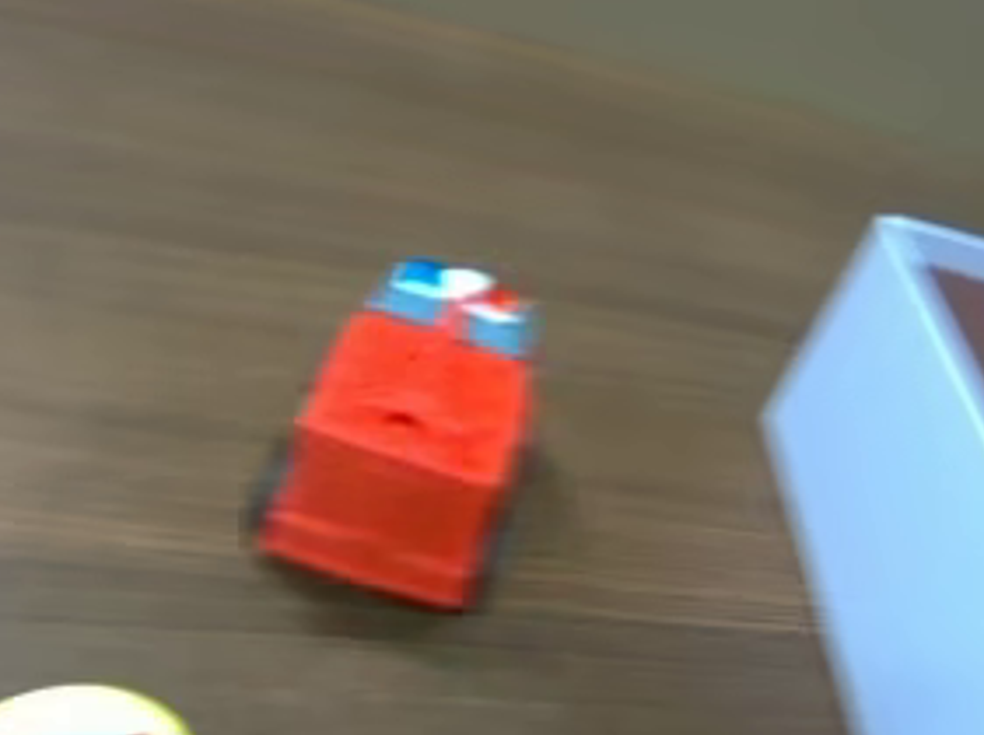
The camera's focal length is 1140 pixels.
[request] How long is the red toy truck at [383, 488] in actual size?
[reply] ~3.3 inches
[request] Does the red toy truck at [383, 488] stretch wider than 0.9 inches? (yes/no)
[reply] yes
